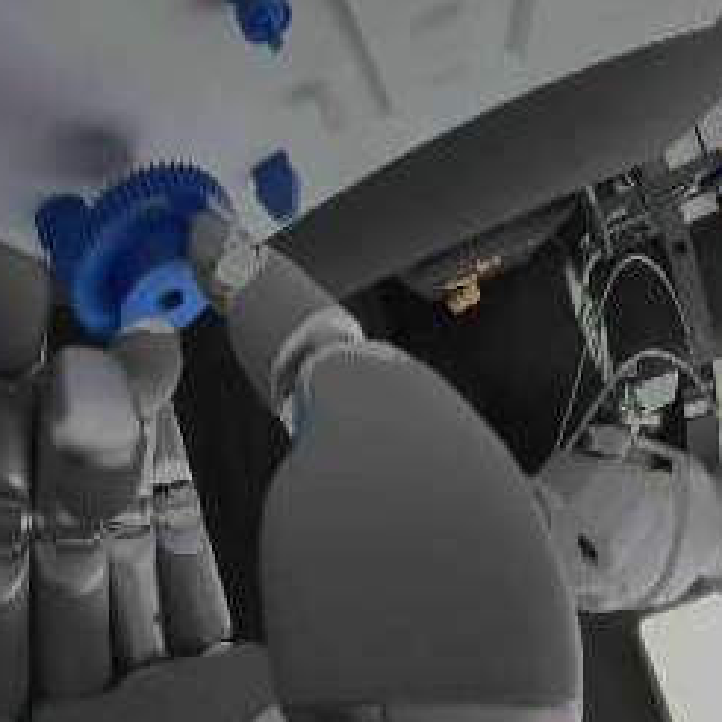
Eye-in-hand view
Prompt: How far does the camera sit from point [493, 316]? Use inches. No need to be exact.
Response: Around 104 in.

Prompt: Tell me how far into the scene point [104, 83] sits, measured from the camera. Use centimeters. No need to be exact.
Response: Around 9 cm.

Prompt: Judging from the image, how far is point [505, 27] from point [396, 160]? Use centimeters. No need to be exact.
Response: Around 12 cm.

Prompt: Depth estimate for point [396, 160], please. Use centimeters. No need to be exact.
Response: Around 26 cm.

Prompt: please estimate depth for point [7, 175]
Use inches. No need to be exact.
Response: Around 4 in.

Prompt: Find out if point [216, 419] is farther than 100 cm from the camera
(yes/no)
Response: No.

